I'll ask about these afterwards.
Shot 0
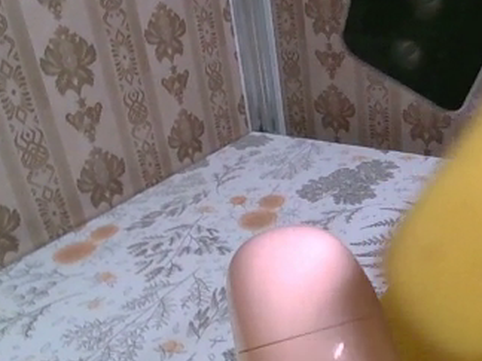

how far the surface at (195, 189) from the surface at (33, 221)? The Euclidean distance from the surface at (195, 189) to the surface at (33, 221) measures 0.175 m.
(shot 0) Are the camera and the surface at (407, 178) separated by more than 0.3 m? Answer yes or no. yes
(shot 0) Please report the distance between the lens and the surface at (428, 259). Along the camera's viewing axis, the surface at (428, 259) is 0.059 m out.
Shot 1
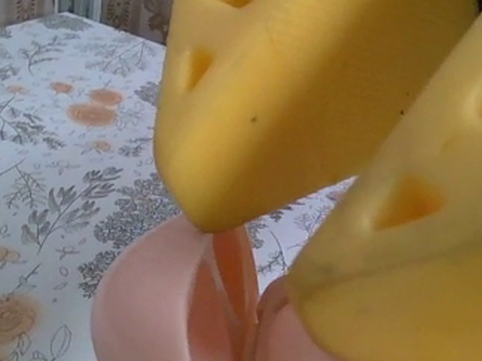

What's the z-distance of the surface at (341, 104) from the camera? From the look of it, the surface at (341, 104) is 0.079 m from the camera.
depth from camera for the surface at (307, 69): The distance between the lens and the surface at (307, 69) is 0.073 m.
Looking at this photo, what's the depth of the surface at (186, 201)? The depth at the surface at (186, 201) is 0.071 m.
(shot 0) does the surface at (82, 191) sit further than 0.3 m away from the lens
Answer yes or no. yes
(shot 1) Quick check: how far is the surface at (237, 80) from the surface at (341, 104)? distance from the surface at (237, 80) to the surface at (341, 104) is roughly 0.018 m
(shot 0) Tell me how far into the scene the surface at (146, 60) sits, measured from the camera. The camera is separated from the surface at (146, 60) by 0.731 m.
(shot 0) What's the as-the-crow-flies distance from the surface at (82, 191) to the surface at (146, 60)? The direct distance between the surface at (82, 191) and the surface at (146, 60) works out to 0.176 m.
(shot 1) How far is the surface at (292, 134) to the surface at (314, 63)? distance from the surface at (292, 134) to the surface at (314, 63) is roughly 0.010 m
